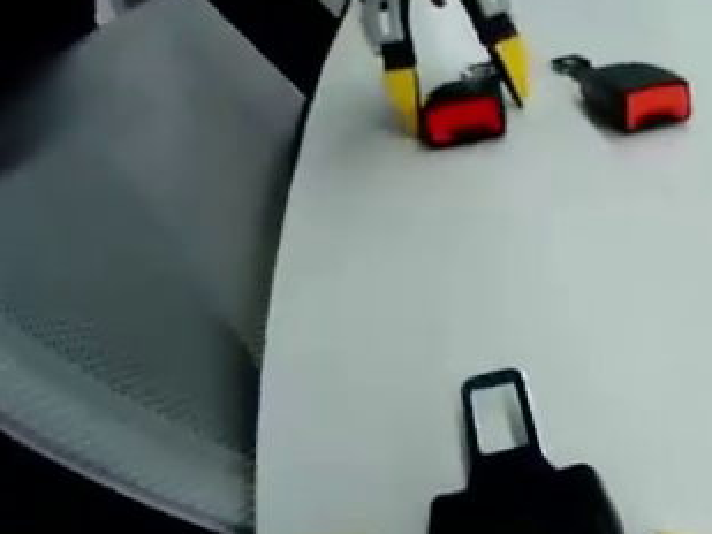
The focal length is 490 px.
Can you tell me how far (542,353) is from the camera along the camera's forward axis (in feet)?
0.53

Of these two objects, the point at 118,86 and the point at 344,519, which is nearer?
the point at 344,519

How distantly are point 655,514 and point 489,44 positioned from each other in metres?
0.30

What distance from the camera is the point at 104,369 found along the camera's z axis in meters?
0.17

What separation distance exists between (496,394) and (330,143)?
272 millimetres

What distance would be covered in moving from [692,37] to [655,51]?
0.07 metres

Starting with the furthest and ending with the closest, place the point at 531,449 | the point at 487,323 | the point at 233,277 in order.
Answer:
the point at 233,277 > the point at 487,323 > the point at 531,449

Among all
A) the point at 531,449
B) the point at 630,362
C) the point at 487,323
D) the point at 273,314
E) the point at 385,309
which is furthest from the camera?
the point at 273,314

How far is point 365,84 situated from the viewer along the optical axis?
1.571ft

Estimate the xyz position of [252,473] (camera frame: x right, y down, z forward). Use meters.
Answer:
(-0.048, 0.083, 0.190)

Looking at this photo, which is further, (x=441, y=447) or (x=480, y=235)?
(x=480, y=235)

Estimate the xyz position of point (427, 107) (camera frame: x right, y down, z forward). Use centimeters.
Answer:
(4.0, -10.1, 29.4)

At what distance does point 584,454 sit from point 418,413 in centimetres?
6.0

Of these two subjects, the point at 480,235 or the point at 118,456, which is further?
the point at 480,235

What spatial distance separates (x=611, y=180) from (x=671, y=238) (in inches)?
2.16

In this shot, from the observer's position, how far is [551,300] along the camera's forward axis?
7.03 inches

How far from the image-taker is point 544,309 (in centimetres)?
17.6

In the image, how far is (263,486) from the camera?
16.7 cm

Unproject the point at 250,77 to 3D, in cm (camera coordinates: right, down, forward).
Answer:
(-11.2, -18.5, 44.8)

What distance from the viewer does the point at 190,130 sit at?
33.6cm

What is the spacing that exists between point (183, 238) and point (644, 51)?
0.40 m

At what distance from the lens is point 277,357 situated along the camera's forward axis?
21.5 cm

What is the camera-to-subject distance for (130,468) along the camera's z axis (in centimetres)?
14.6
